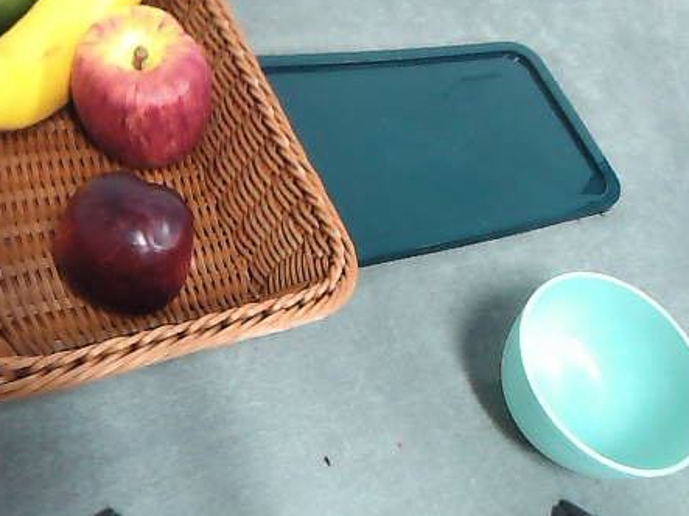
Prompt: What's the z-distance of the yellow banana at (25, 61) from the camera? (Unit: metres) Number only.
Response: 0.339

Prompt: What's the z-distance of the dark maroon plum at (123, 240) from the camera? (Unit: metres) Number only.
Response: 0.307

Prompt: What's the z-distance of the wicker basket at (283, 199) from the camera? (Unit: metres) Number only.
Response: 0.369

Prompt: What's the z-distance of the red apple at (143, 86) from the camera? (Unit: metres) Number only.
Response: 0.338

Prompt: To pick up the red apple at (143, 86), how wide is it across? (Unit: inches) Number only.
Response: 2.9

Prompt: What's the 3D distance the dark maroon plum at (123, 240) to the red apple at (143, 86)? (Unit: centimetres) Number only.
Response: 8.4

